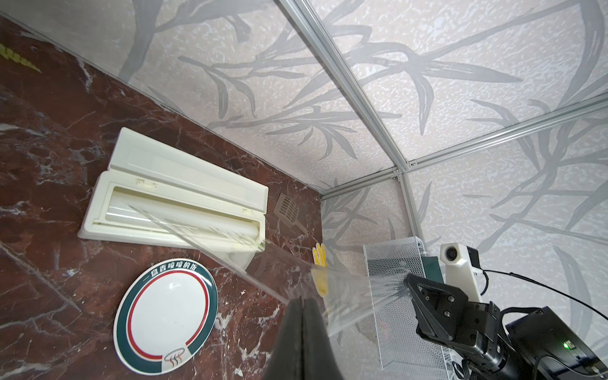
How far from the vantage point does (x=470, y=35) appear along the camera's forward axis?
428 mm

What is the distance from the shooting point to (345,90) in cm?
48.1

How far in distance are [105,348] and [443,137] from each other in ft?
3.16

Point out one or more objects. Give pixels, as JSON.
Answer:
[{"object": "plastic wrap", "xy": [345, 289]}]

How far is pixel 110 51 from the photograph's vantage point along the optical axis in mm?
422

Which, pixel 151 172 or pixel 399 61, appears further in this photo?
pixel 399 61

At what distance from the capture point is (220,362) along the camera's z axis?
0.47 m

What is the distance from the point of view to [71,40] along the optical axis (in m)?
0.40

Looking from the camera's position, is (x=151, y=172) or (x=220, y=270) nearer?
(x=151, y=172)

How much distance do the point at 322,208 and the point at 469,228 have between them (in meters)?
0.58

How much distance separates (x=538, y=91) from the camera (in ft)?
1.82

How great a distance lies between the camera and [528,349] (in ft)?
0.90

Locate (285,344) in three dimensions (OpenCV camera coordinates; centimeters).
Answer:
(-0.6, 4.7, 6.8)

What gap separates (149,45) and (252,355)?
0.69 meters

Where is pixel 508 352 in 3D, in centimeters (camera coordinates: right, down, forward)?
(27.2, 20.3, 28.1)

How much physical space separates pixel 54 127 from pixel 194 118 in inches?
10.72

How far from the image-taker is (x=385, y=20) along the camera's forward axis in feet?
1.31

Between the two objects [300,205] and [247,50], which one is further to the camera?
[300,205]
